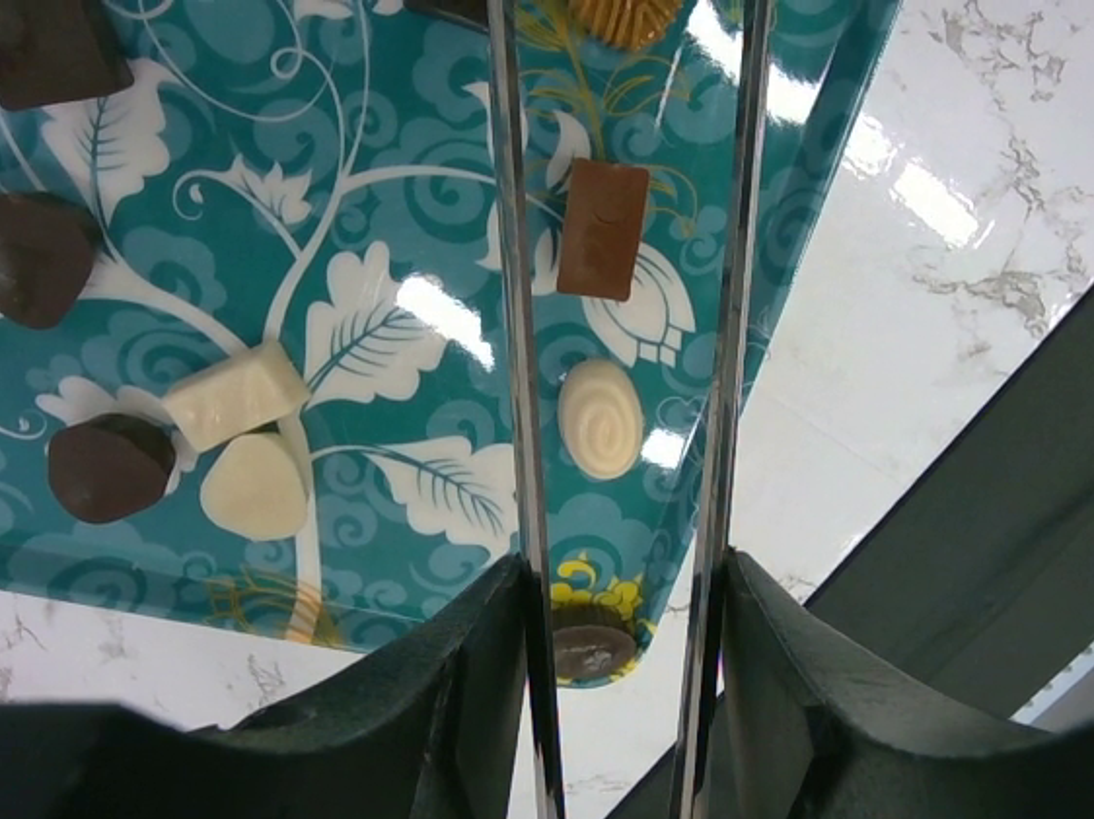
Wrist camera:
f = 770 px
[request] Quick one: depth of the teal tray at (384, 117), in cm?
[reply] 20.1 cm.
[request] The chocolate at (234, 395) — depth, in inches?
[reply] 8.5 in.
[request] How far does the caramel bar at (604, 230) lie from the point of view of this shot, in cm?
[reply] 20.5 cm.
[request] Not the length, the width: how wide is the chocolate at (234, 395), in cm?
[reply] 2.1 cm.
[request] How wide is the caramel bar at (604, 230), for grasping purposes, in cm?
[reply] 2.1 cm.
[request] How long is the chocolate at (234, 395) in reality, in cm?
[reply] 3.7 cm.
